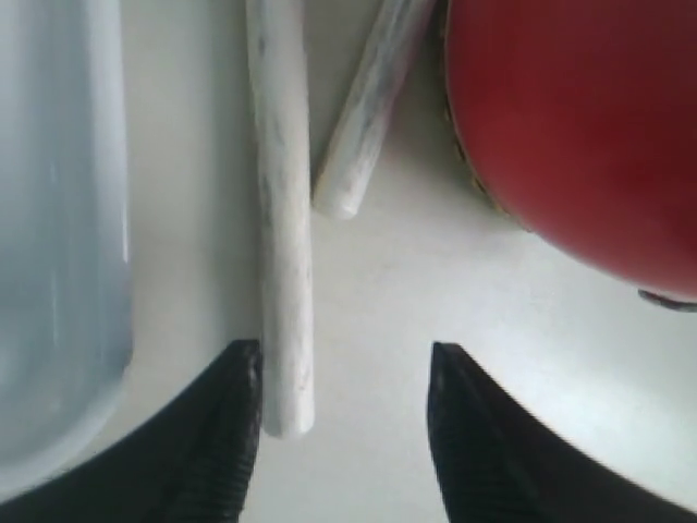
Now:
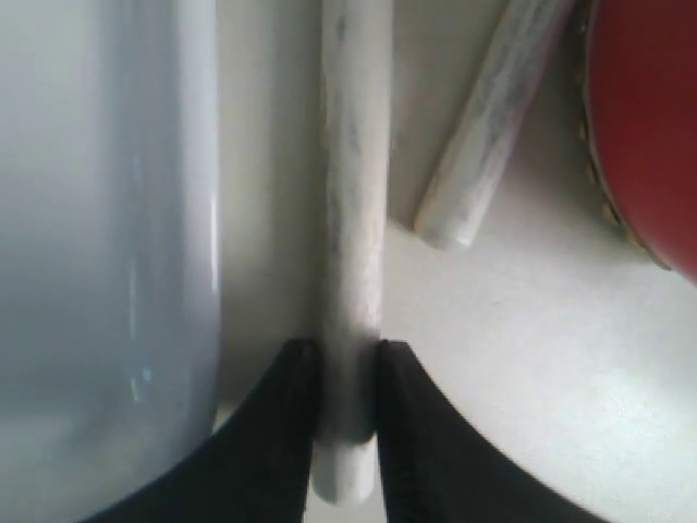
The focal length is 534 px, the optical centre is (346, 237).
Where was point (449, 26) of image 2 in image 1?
[327, 30]
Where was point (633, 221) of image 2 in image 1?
[490, 190]
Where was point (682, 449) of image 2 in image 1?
[563, 393]
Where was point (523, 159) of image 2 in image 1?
[401, 142]
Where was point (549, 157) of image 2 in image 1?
[423, 140]
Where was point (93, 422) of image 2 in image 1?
[23, 375]
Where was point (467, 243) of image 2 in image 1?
[353, 211]
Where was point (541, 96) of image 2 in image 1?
[412, 88]
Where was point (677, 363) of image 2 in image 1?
[551, 316]
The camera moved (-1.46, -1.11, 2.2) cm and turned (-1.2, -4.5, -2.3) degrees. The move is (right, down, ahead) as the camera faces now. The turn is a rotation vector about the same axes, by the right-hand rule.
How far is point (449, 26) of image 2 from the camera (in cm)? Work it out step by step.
In image 1: (327, 30)
Lens distortion: small
Corrected for the turn = (327, 30) rotated by (1.2, 4.5, 2.3) degrees = (378, 17)
Parallax in x = 378 - 449 = -71 px
Pixels from centre = 378 - 346 = 32 px
Depth = (focal length · move right - pixels from centre · move ahead) / parallax = (534 · (-1.46) - 32 · 2.2) / (-71) = (-779.64 - 70.4) / (-71) = -850.04 / (-71) = 12.0 cm
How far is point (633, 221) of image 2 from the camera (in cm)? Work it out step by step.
In image 1: (490, 190)
Lens distortion: small
Corrected for the turn = (490, 190) rotated by (1.2, 4.5, 2.3) degrees = (538, 184)
Parallax in x = 538 - 633 = -95 px
Pixels from centre = 538 - 346 = 192 px
Depth = (focal length · move right - pixels from centre · move ahead) / parallax = (534 · (-1.46) - 192 · 2.2) / (-95) = (-779.64 - 422.4) / (-95) = -1202.04 / (-95) = 12.7 cm
